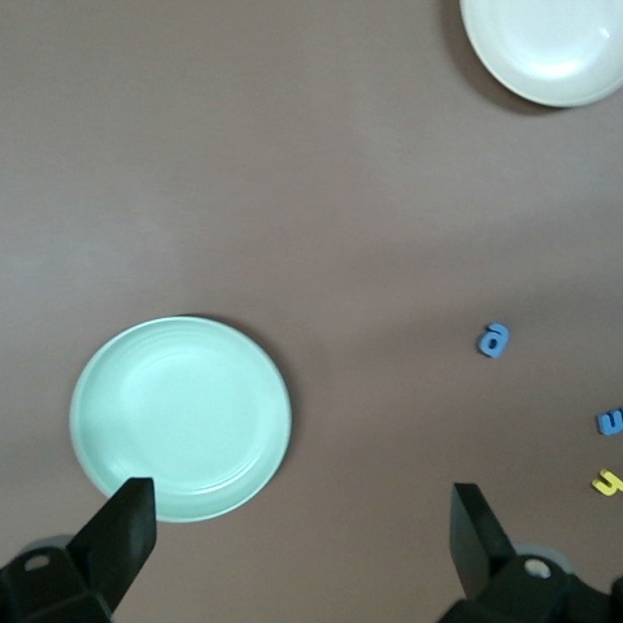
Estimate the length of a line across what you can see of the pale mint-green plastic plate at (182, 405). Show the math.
True size ≈ 20.0 cm
Opposite edges: (83, 370), (279, 462)
Size in pixels = sqrt((279 - 83)^2 + (462 - 370)^2) = 217 px
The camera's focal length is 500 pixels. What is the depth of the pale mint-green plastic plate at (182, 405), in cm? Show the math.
Distance = focal length * true size / size in pixels = 500 * 20.0 / 217 = 46.1 cm
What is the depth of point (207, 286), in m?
0.482
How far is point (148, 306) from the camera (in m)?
0.479
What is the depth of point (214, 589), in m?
0.522
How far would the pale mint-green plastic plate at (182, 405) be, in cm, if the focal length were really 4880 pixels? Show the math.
Distance = focal length * true size / size in pixels = 4880 * 20.0 / 217 = 449.8 cm
